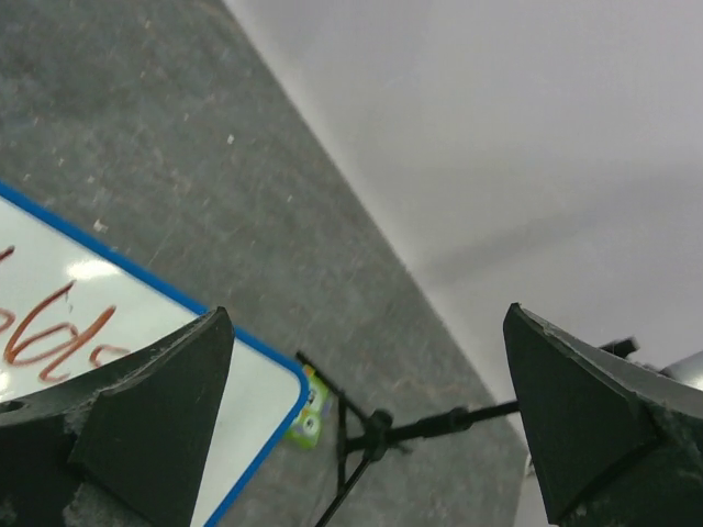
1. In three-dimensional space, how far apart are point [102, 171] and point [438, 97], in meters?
0.402 meters
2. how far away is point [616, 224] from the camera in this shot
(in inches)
22.5 inches
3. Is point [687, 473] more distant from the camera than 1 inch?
yes
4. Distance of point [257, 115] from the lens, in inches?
24.5 inches
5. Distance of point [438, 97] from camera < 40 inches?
yes
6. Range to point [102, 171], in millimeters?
443 millimeters
